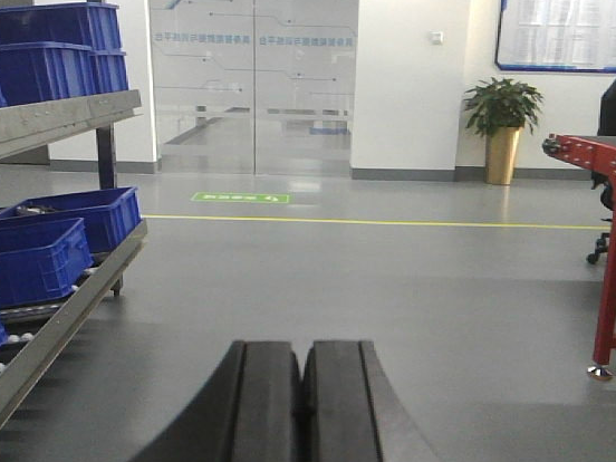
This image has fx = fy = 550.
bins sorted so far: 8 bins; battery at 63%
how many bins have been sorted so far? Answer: 8 bins
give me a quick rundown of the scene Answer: It's an indoor work area with a wide grey floor and a yellow line across it. Blue bins sit on a metal rack on the left, and part of a red-framed table or stand shows on the right. White walls, glass panels and a plant are at the back, with the dark gripper fingers at the bottom.
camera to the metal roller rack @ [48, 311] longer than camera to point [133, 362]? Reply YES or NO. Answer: NO
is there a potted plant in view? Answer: Yes, there's a potted plant by the wall on the right.
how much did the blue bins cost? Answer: Can't tell what the bins cost from a photo.
